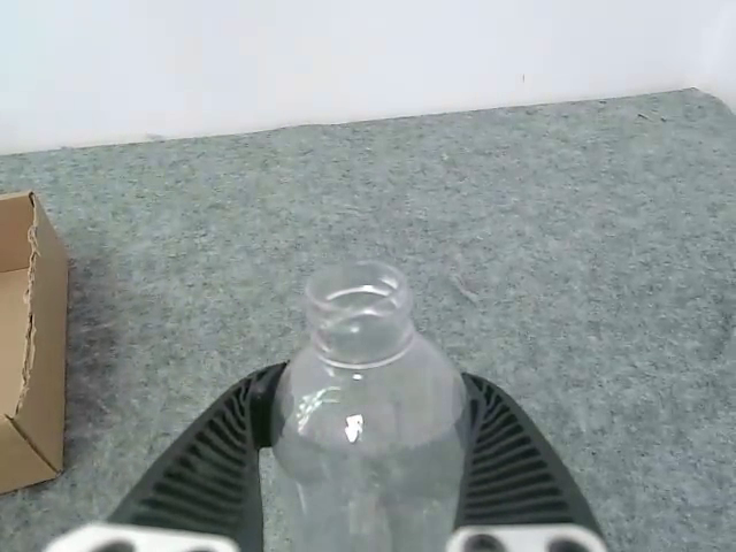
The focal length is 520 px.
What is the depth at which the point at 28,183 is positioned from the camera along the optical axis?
1.189 ft

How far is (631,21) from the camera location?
41.4 centimetres

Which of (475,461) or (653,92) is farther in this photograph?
(653,92)

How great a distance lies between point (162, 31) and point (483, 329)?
293mm

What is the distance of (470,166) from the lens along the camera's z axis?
0.380 meters

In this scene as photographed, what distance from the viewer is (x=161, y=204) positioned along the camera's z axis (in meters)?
0.348

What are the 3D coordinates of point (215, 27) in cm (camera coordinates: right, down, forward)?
(-11.3, -17.3, 35.9)

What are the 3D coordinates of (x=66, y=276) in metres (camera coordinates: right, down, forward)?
(-0.180, 0.000, 0.299)

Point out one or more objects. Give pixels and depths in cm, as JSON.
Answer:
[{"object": "plain white wall", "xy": [345, 56], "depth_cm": 38.9}]

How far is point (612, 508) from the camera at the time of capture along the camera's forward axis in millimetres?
220

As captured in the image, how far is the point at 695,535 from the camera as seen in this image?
21.1cm

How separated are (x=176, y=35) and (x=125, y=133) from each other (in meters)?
0.089

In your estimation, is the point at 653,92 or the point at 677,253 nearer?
the point at 677,253

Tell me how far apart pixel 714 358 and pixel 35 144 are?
480 mm

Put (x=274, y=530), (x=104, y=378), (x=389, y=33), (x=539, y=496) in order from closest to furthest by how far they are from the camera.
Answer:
(x=539, y=496)
(x=274, y=530)
(x=104, y=378)
(x=389, y=33)

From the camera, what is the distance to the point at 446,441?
0.358ft

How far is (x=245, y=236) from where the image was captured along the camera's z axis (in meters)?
0.331

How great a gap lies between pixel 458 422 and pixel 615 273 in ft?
0.783
